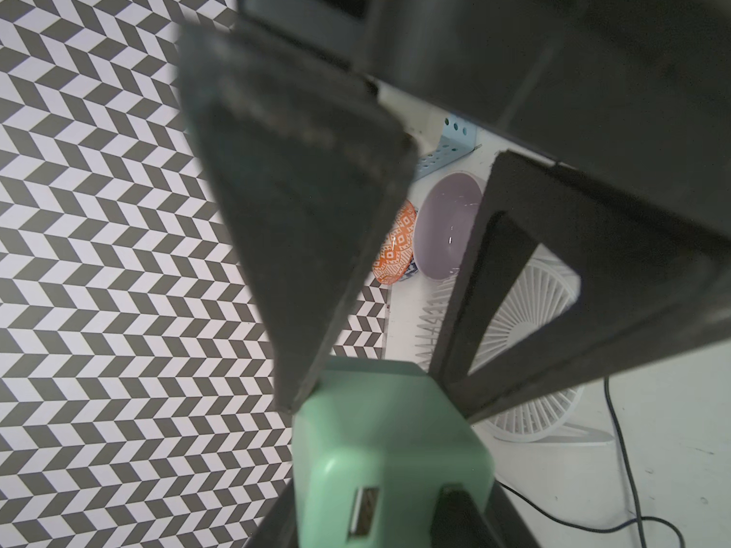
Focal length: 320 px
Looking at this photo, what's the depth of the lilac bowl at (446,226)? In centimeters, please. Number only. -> 41.0
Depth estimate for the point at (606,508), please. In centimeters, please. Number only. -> 25.0
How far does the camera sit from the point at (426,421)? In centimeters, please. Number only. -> 7.6
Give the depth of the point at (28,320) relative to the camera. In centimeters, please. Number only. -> 33.9
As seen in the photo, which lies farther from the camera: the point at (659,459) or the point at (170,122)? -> point at (170,122)
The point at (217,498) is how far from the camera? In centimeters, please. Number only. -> 7.0
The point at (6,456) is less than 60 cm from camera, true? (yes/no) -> yes
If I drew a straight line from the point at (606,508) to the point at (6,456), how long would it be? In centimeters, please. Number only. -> 57.6
